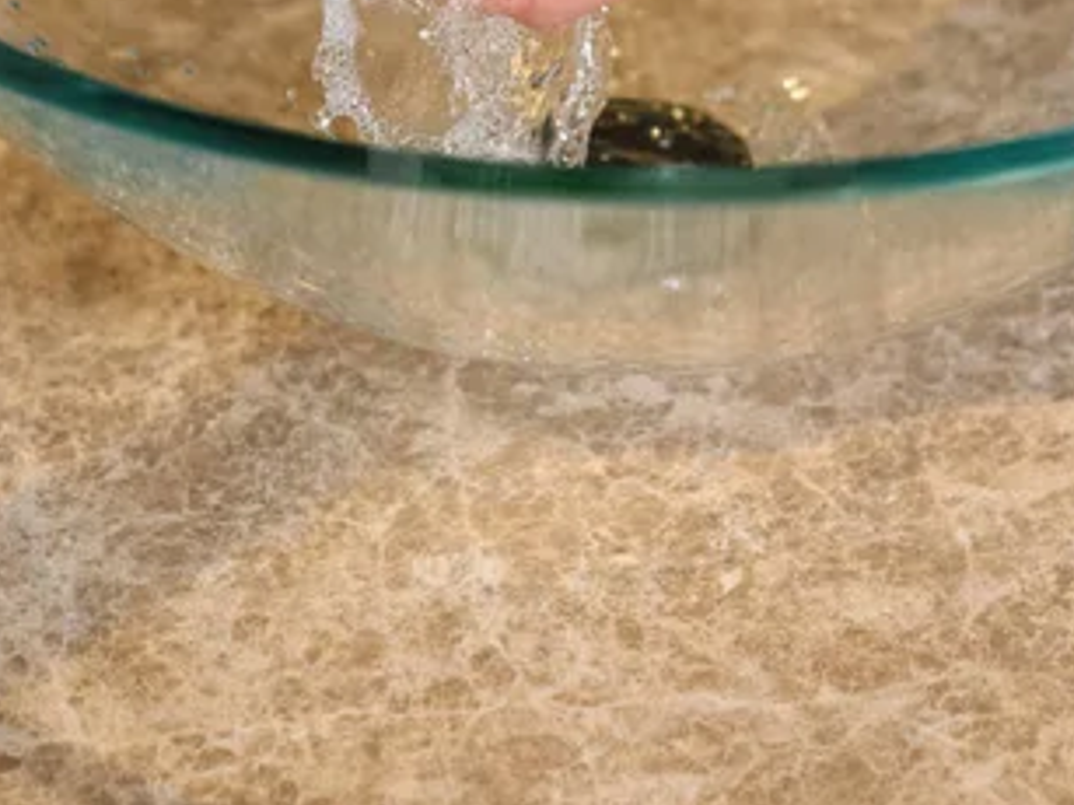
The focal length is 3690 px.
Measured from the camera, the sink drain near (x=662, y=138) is 1086 mm away.
